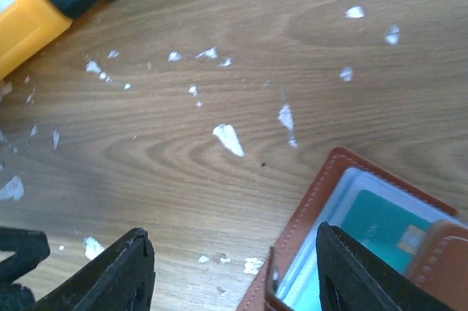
Query: In a sideways sweep starting at the far left edge of the camera view, does the gripper line up with the teal credit card located at (387,228) before or after its current spot?
Result: after
Query: To retreat from the teal credit card located at (387,228), should a gripper at the image's centre head left or right in the picture?
Result: left
